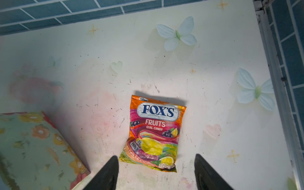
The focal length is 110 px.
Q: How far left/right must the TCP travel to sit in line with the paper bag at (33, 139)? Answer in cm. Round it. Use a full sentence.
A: The arm's lateral step to align the jaws with the paper bag at (33, 139) is 24 cm left.
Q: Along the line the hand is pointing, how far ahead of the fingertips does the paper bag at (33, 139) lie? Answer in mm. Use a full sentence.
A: Moving straight along its axis, the tool tip reaches the level of the paper bag at (33, 139) after 95 mm.
